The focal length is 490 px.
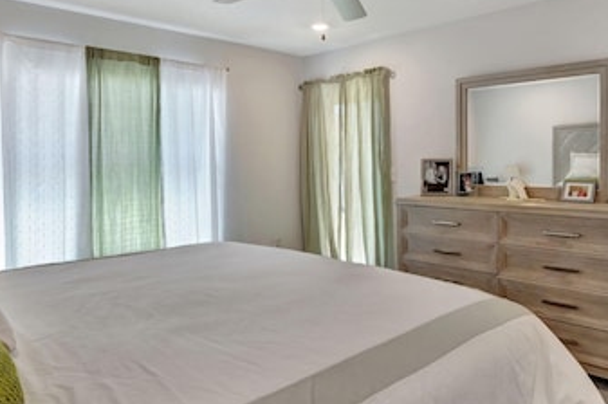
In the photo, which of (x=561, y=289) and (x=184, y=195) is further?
(x=184, y=195)

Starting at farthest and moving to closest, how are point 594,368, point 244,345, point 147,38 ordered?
point 147,38 → point 594,368 → point 244,345

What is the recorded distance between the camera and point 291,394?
3.73ft

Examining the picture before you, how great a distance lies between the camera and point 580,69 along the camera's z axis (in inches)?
119

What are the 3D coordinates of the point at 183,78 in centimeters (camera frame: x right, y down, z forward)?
(-102, -106, 417)

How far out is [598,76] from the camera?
297cm

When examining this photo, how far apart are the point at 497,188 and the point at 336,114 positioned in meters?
1.74

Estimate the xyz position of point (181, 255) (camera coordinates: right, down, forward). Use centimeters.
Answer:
(-66, 28, 275)

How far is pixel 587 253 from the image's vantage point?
2.65 meters

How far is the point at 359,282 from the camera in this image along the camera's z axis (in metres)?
2.07

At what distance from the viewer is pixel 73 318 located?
1.72 meters

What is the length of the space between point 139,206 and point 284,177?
151 cm

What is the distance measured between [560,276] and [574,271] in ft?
0.29

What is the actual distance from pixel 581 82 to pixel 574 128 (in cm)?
31

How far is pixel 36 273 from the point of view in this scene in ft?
7.88

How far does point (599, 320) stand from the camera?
8.66 feet

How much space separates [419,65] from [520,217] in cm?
168

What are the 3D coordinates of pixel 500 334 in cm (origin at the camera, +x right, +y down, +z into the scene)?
(61, 40, 150)

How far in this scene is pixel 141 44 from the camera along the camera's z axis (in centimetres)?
397

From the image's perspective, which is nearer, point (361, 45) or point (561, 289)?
point (561, 289)

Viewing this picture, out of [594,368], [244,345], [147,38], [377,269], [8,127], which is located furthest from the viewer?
[147,38]

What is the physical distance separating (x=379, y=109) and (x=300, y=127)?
104 centimetres

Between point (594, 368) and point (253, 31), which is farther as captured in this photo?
point (253, 31)
